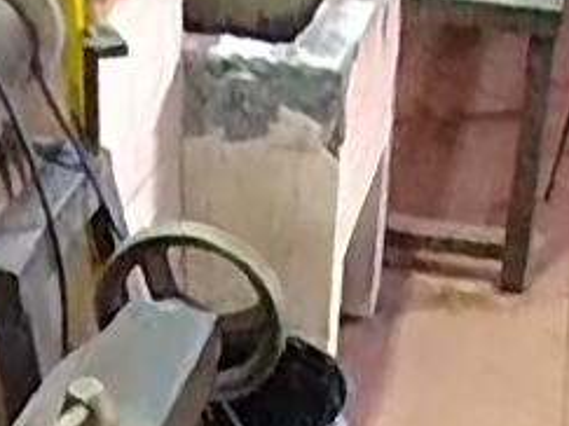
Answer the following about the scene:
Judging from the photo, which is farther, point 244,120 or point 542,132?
point 542,132

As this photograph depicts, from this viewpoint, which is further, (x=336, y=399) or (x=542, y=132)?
(x=542, y=132)

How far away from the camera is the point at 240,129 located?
186.6 centimetres

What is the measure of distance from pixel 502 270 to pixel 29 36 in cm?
183.7

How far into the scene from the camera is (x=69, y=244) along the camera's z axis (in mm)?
1317

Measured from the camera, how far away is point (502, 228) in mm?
2922

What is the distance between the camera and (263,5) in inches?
90.47

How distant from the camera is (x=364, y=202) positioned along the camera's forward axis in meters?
2.374

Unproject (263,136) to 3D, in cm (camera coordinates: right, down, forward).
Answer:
(-2.9, -10.6, 186.8)

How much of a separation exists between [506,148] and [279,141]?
109.8 centimetres

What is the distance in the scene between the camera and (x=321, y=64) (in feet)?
6.002

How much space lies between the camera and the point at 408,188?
272.4 centimetres

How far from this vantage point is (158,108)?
1.814 metres

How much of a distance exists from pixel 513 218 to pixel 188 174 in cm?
119.9

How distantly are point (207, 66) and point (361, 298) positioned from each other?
93.8 centimetres

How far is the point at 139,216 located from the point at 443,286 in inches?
44.50

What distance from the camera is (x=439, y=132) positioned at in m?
2.672

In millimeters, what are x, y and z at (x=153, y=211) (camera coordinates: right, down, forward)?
(-182, -1, 1857)

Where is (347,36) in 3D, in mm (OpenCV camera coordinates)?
(92, -252, 1906)

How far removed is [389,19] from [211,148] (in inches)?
19.06
